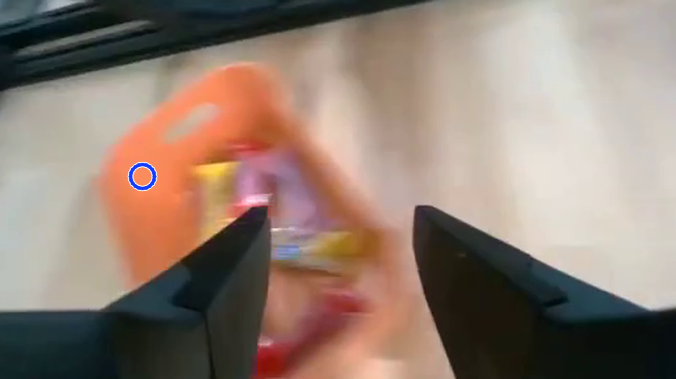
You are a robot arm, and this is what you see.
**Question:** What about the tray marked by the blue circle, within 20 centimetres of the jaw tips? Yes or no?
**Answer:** Yes

